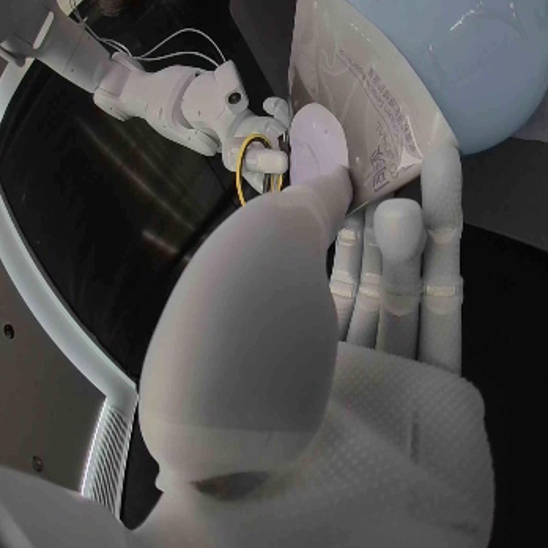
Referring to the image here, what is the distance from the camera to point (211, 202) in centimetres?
104.7

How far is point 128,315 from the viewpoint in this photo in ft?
3.39

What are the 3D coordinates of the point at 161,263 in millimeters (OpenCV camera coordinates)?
(-592, -29, 1049)

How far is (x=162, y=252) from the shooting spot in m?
1.04

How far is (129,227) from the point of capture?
0.91 metres

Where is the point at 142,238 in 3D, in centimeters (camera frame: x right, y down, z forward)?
(-65.8, -12.1, 95.8)

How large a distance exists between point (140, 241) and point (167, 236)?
0.466ft

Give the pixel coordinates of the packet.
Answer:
(367,117)

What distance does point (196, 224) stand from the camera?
1046 millimetres

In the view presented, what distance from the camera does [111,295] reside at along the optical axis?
0.97 m

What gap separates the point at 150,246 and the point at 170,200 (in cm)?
21.9

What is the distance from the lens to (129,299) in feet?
3.35

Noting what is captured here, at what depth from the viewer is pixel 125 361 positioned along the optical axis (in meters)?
1.08
